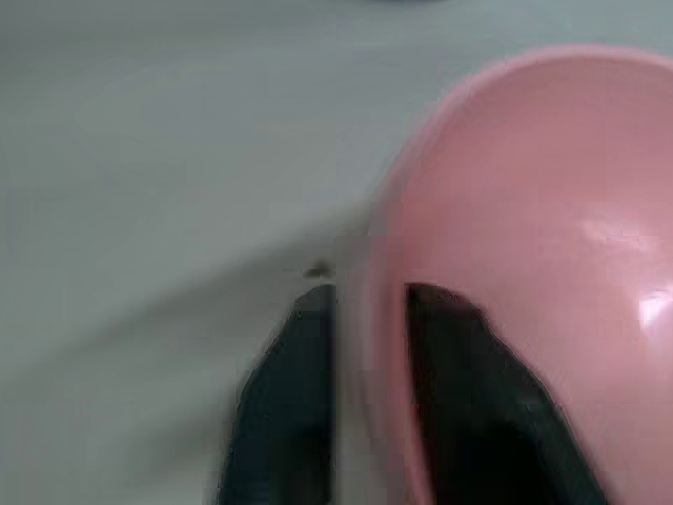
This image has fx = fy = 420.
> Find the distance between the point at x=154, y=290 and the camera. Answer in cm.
Around 13.5cm
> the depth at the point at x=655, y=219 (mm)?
Around 131mm
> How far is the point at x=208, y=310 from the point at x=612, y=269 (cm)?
Around 13.0cm
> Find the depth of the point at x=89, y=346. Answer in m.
Around 0.123m
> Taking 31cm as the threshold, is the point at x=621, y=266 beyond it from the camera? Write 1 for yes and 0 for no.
0
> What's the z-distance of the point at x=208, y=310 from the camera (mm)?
Around 132mm
